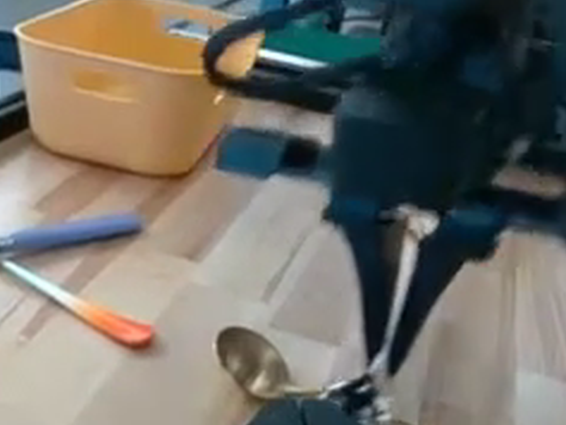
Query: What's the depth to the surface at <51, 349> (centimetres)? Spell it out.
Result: thirty-four centimetres
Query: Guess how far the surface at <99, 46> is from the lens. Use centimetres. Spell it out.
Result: sixty-seven centimetres
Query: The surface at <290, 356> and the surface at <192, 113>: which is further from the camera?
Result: the surface at <192, 113>
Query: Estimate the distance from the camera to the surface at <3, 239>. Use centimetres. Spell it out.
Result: forty-one centimetres
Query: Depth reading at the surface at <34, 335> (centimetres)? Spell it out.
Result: thirty-five centimetres
